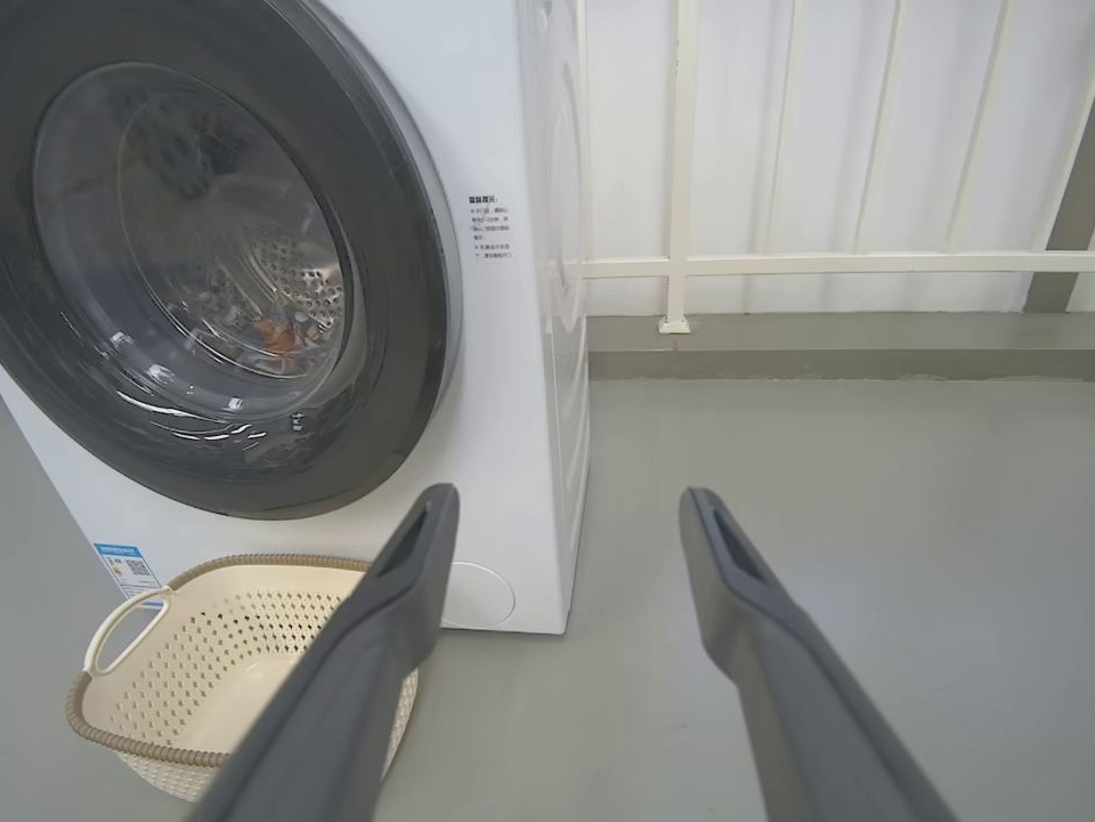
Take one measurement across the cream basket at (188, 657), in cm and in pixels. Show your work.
Actual size ≈ 22.6 cm
Edges: (117, 754), (265, 555)
Size in the image = √((265 − 117)² + (754 − 555)²) = 248 px
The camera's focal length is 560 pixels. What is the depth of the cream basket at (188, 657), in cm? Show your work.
Distance from the camera = focal length × actual size ÷ size in the image = 560 × 22.6 ÷ 248 = 51.0 cm
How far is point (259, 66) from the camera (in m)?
0.357
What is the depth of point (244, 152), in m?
0.450
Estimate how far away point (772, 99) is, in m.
1.112
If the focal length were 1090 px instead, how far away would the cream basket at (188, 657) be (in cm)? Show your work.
Distance from the camera = focal length × actual size ÷ size in the image = 1090 × 22.6 ÷ 248 = 99.3 cm
